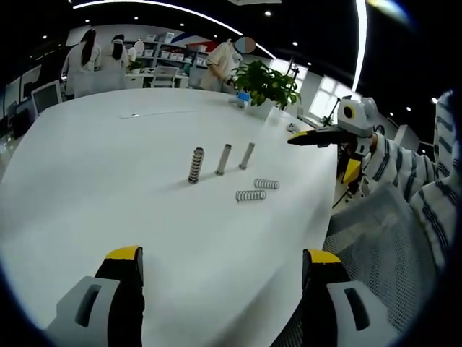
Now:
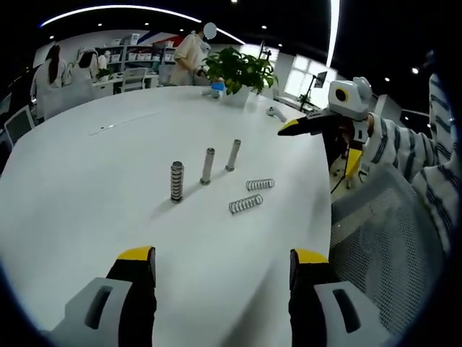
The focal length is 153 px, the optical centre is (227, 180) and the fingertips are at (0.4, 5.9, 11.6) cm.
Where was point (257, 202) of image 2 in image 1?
[260, 197]
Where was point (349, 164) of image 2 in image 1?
[347, 172]
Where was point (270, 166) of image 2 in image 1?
[279, 172]
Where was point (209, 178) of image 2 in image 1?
[223, 170]
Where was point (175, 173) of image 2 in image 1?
[197, 156]
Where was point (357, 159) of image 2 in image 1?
[356, 168]
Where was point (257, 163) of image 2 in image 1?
[268, 167]
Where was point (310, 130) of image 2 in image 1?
[318, 142]
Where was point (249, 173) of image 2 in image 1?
[259, 174]
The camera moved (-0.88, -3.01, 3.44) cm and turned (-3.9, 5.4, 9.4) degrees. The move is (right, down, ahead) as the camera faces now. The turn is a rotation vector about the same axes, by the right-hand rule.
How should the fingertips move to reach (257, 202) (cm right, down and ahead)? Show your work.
Same point in image 1: (260, 197)
Lens distortion: small
Without the rotation = (260, 197) rotated by (3.9, -5.4, -9.4) degrees = (247, 182)
Parallax in y = 182 - 202 = -20 px
Pixels from centre = 182 - 180 = 2 px
Depth = (focal length * move down - pixels from centre * move ahead) / parallax = (153 * (-3.01) - 2 * 3.44) / (-20) = (-460.53 - 6.88) / (-20) = -467.41 / (-20) = 23.4 cm
Right of the camera ≈ 4.7 cm
Down from the camera ≈ 3.6 cm
Offset = (right, down, depth) - fingertips = (4.7, 3.6, 23.4) - (0.4, 5.9, 11.6) = (4.3, -2.3, 11.8) cm
Would the fingertips close on that exact spot? no
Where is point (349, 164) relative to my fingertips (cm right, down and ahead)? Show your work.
Same point in image 1: (347, 172)
Lens distortion: too large to triangulate
Estimated depth ≈ 15.8 cm
Right of the camera ≈ 16.5 cm
Down from the camera ≈ -2.1 cm
Offset = (right, down, depth) - fingertips = (16.5, -2.1, 15.8) - (0.4, 5.9, 11.6) = (16.1, -8.0, 4.2) cm
Would the fingertips close on that exact spot? no
